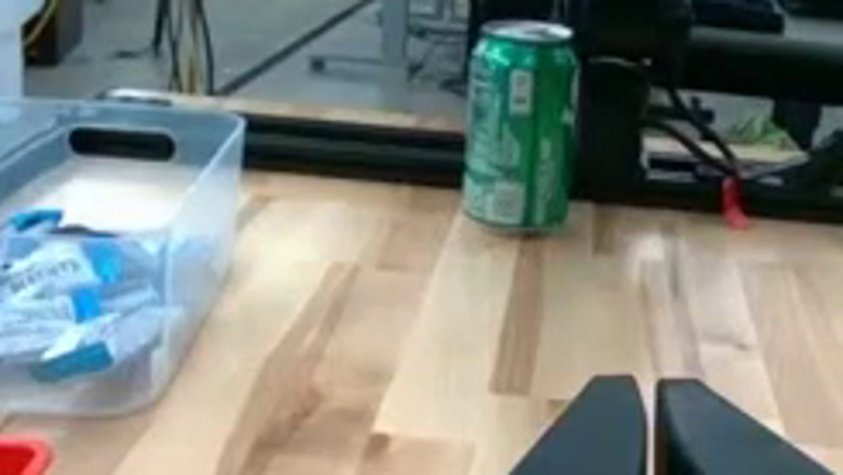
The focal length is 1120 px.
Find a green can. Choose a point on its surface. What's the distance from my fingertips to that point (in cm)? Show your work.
Where the fingertips would meet: pixel (653, 425), depth ~ 11.0 cm
Green can: pixel (521, 129), depth ~ 64.5 cm
Ahead = object depth - fingertip depth = 64.5 - 11.0 = 53.5 cm
Right of the fingertips ~ -2.7 cm
Down from the fingertips ~ -7.7 cm
Distance = sqrt(ahead**2 + right**2 + down**2) = sqrt(53.5**2 + (-2.7)**2 + (-7.7)**2) = 54.1 cm
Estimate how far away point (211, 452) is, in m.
0.412
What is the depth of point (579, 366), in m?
0.497
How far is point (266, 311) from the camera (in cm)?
52.0
